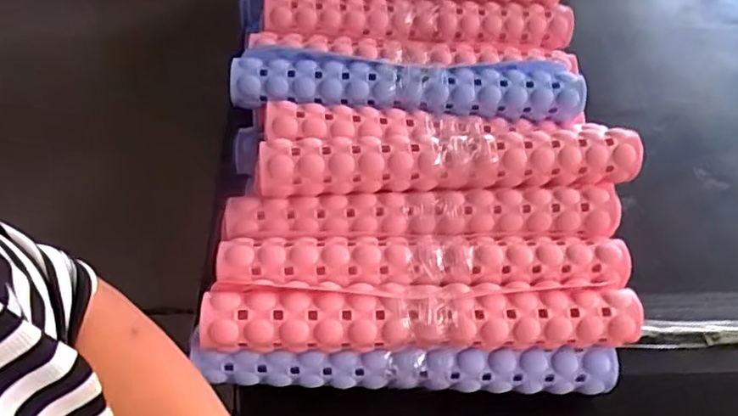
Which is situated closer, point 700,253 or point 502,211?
point 502,211

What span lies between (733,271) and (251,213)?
55.0 cm

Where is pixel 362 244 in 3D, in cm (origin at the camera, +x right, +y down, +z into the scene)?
(-0.6, 3.3, 54.4)

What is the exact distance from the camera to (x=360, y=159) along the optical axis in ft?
1.840

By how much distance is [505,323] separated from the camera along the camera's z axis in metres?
0.504

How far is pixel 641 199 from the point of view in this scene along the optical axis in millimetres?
772

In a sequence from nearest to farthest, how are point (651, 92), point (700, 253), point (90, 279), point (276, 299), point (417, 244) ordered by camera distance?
point (90, 279)
point (276, 299)
point (417, 244)
point (700, 253)
point (651, 92)

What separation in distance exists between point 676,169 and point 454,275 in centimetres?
46.3

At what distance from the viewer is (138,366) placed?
361 mm

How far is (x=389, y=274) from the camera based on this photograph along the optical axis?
529 mm

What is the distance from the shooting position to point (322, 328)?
48.3 centimetres

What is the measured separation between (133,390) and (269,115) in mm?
318

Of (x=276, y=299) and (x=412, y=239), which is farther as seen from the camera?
(x=412, y=239)

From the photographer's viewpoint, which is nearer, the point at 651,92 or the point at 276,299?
the point at 276,299

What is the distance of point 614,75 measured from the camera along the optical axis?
94.8cm

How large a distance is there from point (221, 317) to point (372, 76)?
0.290 meters

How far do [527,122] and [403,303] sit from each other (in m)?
0.268

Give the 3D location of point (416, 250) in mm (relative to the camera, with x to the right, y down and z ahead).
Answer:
(42, 38, 542)

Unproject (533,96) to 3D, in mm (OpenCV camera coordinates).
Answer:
(172, -117, 634)

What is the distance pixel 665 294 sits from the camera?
66.7 centimetres

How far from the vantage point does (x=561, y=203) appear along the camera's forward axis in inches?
22.50

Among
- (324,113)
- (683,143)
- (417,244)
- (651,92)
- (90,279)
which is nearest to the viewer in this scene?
(90,279)

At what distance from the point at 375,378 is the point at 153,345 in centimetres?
21.0
